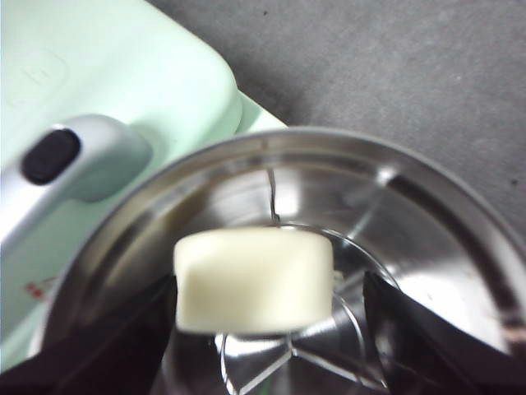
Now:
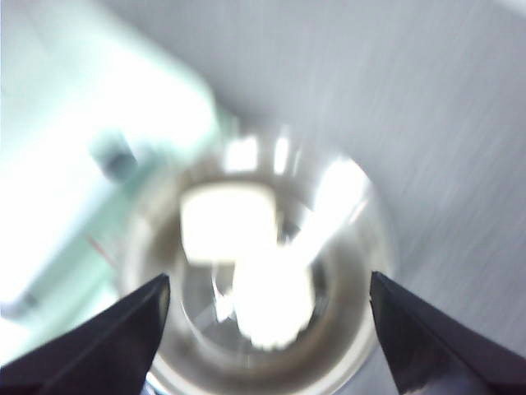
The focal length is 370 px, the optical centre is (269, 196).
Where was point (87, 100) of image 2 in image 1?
[32, 57]
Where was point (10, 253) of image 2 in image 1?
out of view
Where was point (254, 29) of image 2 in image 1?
out of view
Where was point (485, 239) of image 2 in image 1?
out of view
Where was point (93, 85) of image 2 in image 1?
[42, 32]
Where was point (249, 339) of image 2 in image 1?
out of view
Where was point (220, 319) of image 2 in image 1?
out of view
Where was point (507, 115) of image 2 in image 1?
out of view
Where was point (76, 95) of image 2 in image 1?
[16, 48]
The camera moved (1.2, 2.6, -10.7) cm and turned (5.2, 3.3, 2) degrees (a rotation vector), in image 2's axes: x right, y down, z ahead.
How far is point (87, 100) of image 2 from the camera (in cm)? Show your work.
In image 1: (32, 57)
Lens distortion: small
Corrected for the turn = (32, 57) rotated by (-5.2, -3.3, -2) degrees = (4, 98)
Disparity in x = 4 - 87 = -83 px
Pixels from centre = 4 - 269 = -265 px
Depth = (focal length * move right - pixels from centre * move ahead) / disparity = (370 * 1.2 - (-265) * (-10.7)) / (-83) = (444 - 2835.5) / (-83) = -2391.5 / (-83) = 28.8 cm
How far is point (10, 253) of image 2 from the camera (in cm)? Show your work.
In image 1: out of view, so can't triangulate
Depth ~ 21.5 cm
